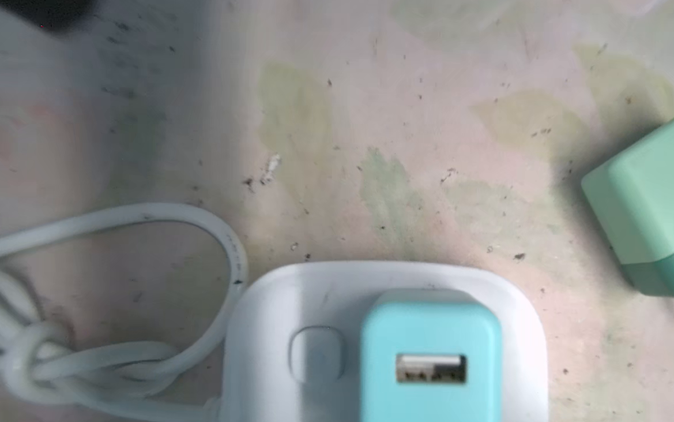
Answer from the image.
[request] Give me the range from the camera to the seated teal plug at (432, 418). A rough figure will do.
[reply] about 6 cm
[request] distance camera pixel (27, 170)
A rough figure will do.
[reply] about 17 cm
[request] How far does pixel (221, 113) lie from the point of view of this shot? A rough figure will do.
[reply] about 16 cm
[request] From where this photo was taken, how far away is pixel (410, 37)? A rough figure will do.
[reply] about 15 cm
